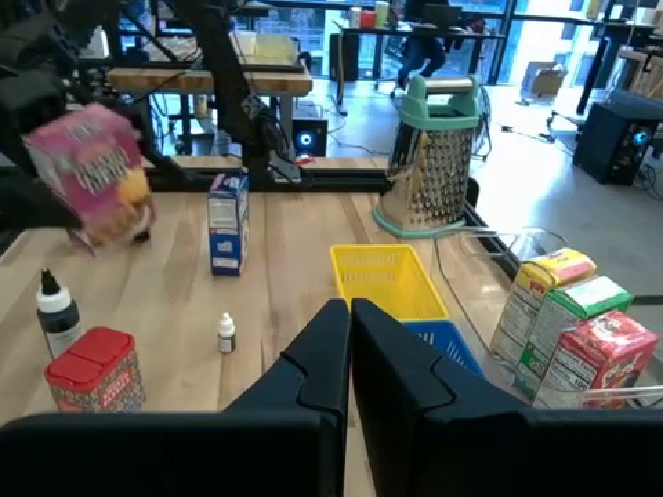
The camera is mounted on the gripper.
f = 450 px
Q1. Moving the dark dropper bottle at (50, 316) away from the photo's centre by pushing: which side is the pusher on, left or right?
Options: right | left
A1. right

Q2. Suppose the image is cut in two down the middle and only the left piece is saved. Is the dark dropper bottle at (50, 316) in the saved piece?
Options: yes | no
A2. yes

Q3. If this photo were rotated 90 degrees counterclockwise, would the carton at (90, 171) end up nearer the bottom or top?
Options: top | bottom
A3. bottom

